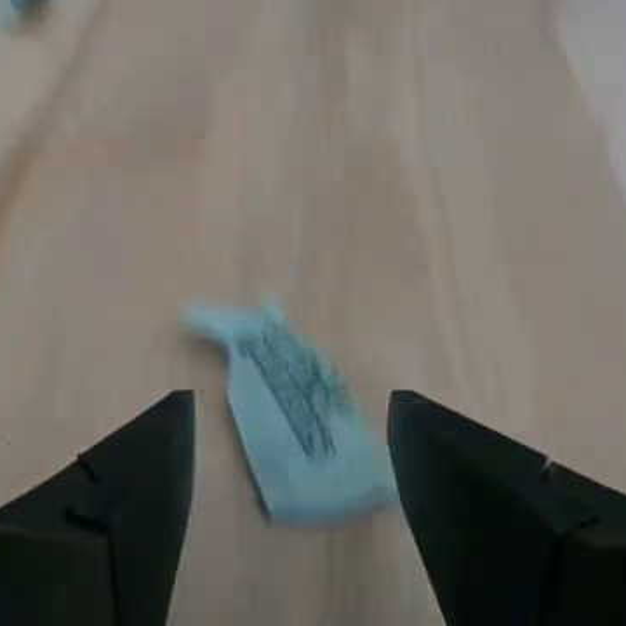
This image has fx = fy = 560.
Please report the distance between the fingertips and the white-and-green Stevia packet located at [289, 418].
1.3 cm.
